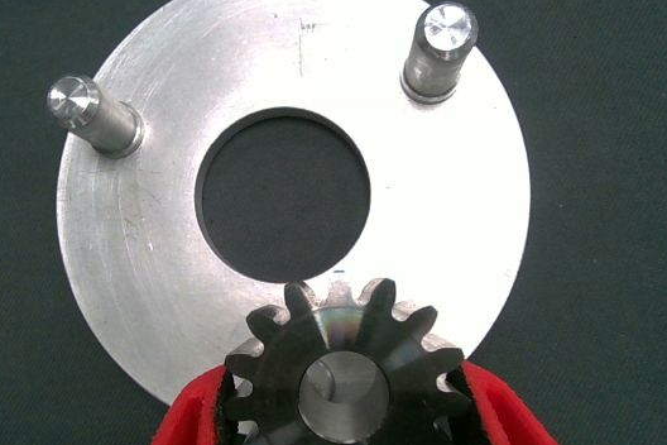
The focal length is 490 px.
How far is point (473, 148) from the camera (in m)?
0.133
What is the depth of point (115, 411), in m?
0.146
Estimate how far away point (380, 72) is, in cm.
13.7
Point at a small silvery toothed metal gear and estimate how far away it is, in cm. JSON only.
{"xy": [349, 400], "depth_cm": 9.1}
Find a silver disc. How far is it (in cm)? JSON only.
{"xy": [312, 39], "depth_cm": 14.0}
